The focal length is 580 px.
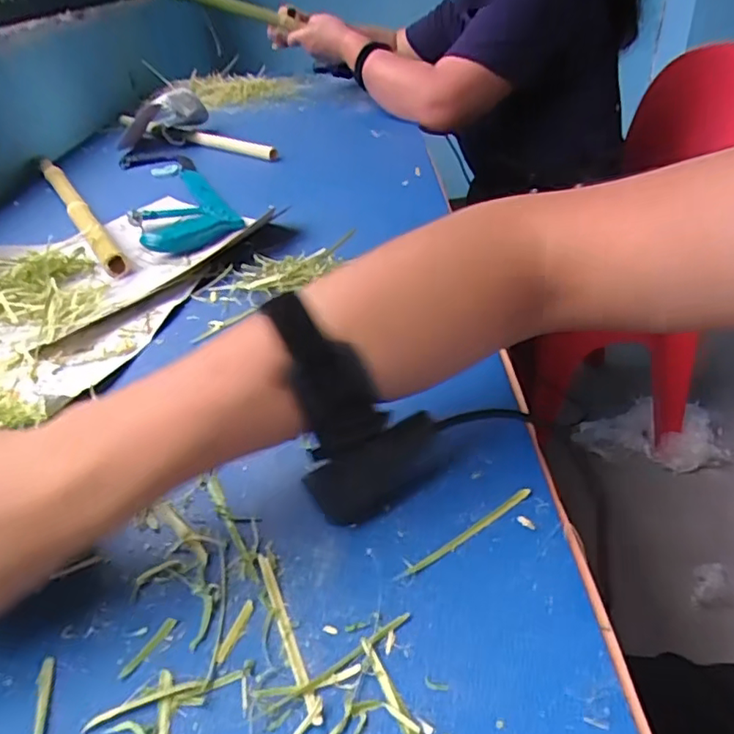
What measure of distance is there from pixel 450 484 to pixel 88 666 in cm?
18.6

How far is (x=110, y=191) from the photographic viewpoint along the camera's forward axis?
0.774 m

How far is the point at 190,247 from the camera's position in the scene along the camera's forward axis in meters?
0.574

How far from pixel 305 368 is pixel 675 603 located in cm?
119.0

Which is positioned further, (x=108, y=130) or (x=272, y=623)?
(x=108, y=130)

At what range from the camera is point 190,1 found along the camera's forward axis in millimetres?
950

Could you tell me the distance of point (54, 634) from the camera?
0.844 feet

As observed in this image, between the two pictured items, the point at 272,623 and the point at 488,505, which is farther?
the point at 488,505

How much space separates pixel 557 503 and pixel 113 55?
126.7 centimetres

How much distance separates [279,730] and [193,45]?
122.1 centimetres

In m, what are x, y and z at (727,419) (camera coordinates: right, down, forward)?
(0.844, 0.122, 1.353)

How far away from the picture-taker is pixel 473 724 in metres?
0.213

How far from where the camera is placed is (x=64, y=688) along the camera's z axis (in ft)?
0.782

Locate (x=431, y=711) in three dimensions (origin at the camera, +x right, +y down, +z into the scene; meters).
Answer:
(0.024, 0.130, 0.218)

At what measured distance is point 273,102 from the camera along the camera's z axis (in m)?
1.104

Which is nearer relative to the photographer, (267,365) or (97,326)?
(267,365)

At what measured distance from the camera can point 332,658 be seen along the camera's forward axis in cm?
23.8

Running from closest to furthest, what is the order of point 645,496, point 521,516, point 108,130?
point 521,516
point 108,130
point 645,496

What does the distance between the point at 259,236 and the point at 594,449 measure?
1.104 metres

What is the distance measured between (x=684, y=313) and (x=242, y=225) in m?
0.475

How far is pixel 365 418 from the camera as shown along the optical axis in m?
0.278

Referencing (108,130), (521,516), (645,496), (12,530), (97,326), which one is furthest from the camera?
(645,496)

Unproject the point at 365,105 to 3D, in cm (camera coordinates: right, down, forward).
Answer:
(-0.2, -43.5, 96.4)
